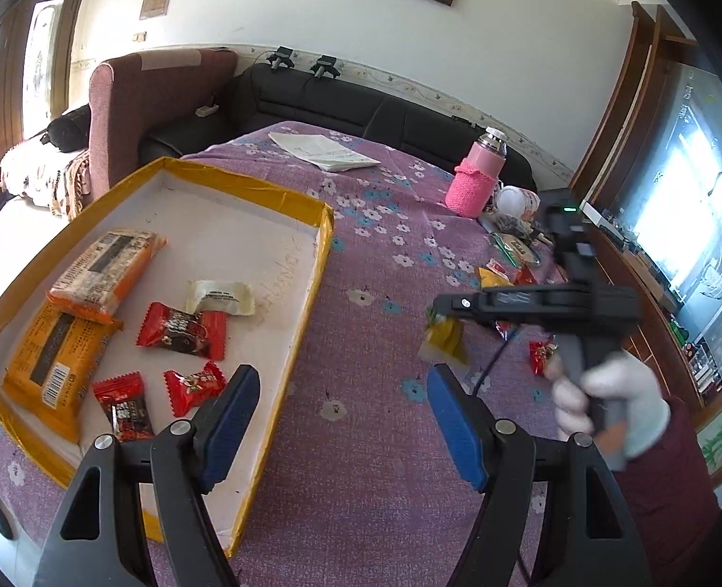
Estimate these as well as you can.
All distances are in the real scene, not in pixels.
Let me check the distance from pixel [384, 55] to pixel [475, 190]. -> Roughly 55.3 in.
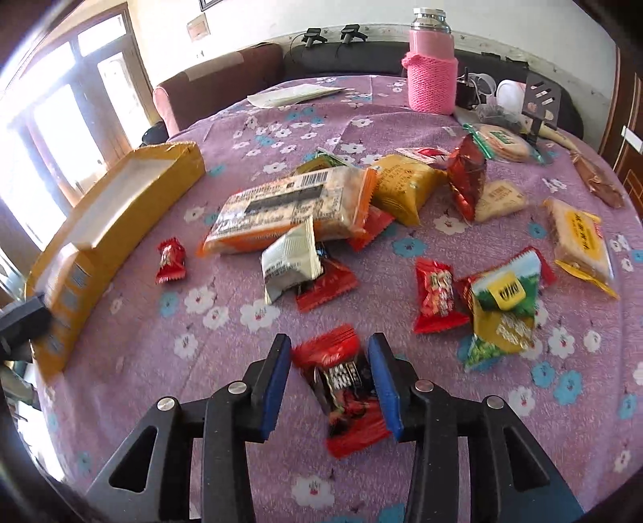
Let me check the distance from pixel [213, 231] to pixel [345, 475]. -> Roughly 6.9 in.
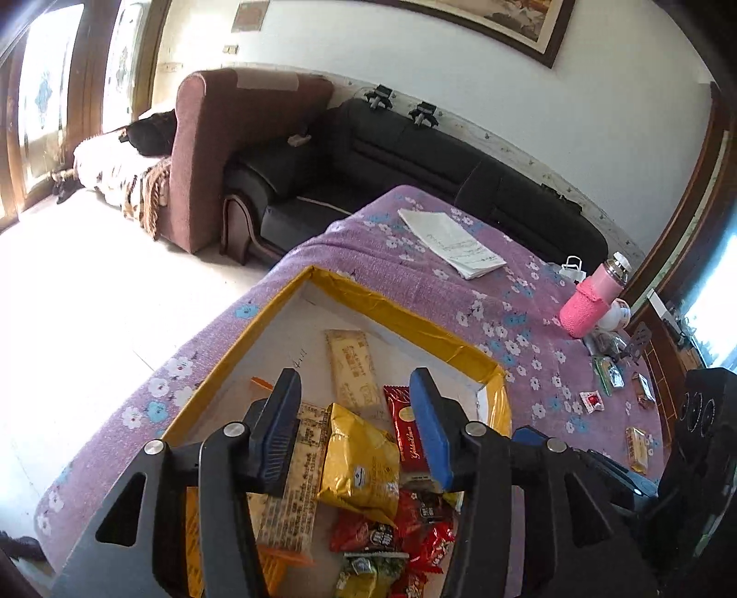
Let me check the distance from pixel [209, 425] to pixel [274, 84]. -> Roughly 54.4 in.
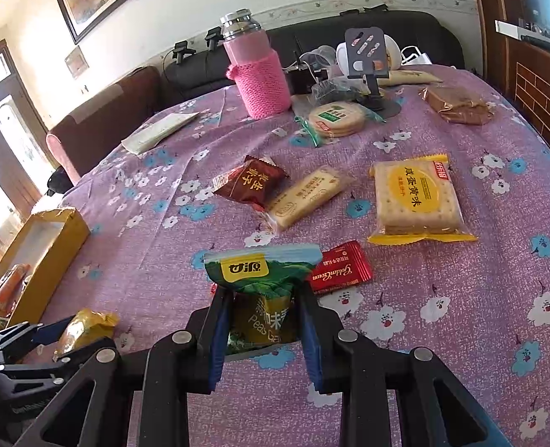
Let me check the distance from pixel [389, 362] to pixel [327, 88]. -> Roughly 14.7 in.
